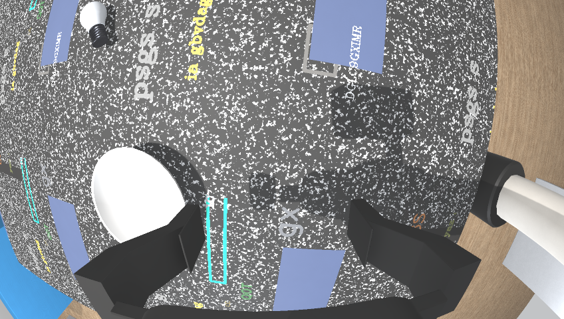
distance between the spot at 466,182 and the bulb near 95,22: 405 millimetres
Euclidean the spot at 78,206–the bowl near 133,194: 105 millimetres
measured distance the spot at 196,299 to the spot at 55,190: 229 millimetres
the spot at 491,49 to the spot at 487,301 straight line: 2708 millimetres
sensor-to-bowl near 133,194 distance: 187 millimetres
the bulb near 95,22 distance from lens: 130 millimetres
